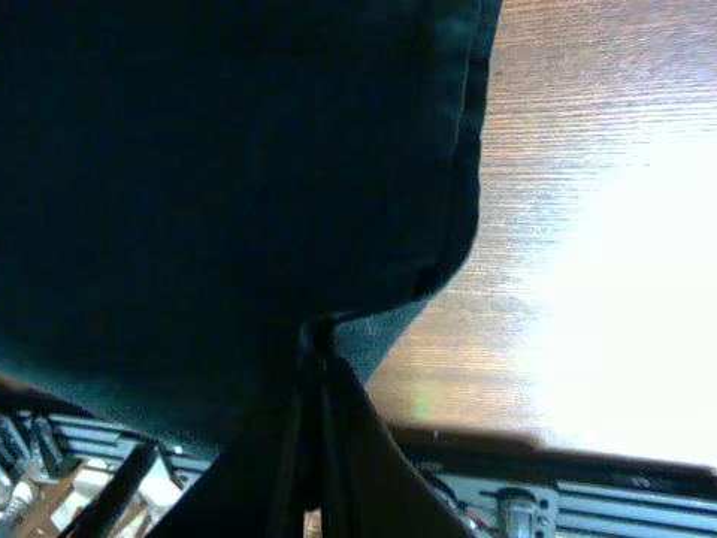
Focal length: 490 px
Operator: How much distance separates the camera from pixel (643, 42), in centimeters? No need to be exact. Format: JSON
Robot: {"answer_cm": 23}
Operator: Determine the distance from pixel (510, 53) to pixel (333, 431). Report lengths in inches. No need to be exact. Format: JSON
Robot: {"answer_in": 9}
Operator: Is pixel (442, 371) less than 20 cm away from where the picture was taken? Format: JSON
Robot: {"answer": false}
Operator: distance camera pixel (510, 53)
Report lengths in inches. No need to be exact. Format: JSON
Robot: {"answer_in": 10}
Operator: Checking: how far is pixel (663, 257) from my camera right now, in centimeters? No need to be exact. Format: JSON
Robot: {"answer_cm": 28}
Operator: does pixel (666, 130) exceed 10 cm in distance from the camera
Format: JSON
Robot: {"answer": true}
